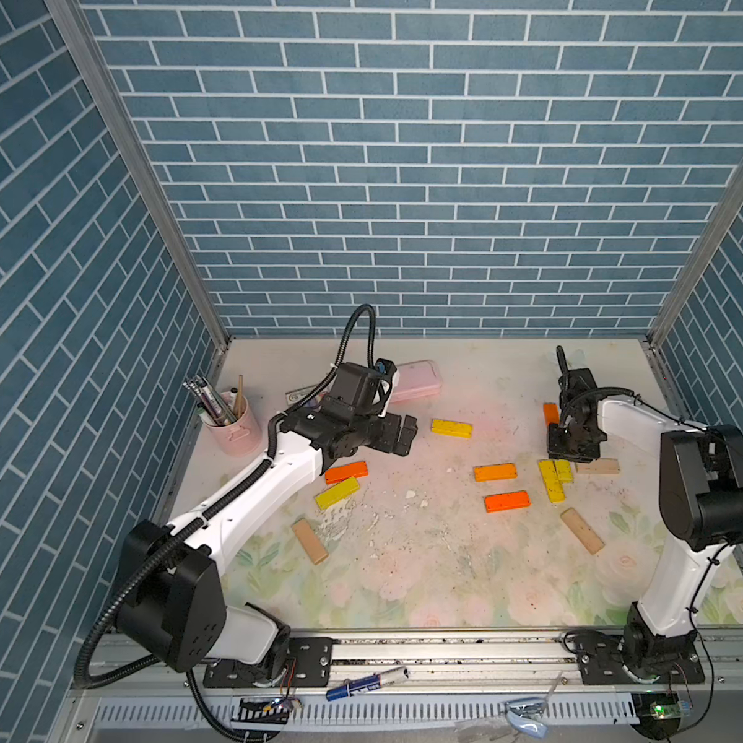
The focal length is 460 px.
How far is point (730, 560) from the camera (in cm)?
87.7
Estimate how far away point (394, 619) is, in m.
0.80
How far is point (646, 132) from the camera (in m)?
0.87
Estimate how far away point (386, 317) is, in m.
1.22
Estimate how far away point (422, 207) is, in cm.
98.0
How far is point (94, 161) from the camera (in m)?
0.80
